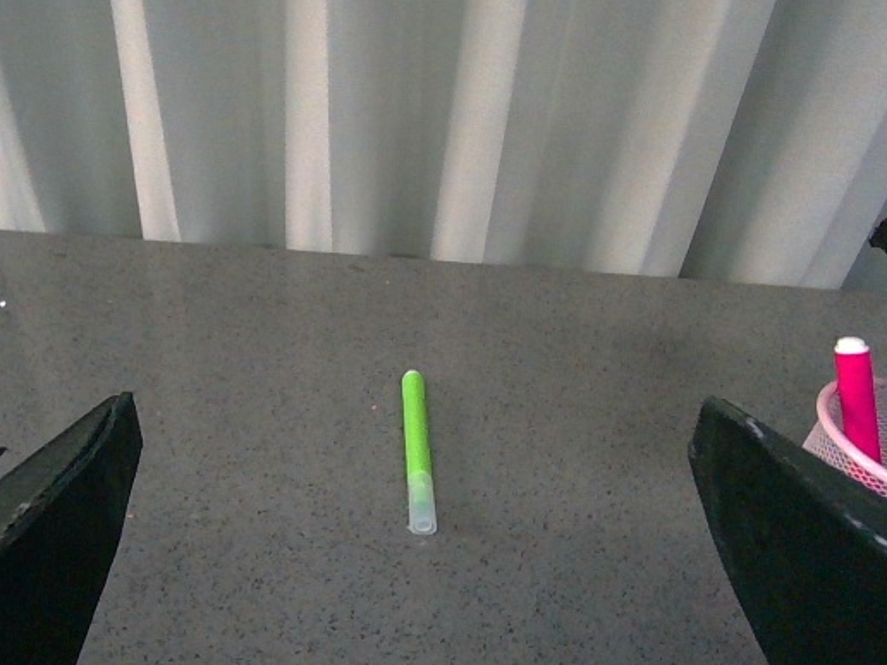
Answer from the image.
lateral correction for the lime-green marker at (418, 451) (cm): right: 3.8
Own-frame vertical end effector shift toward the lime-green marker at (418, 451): down
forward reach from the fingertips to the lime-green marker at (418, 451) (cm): 24.9
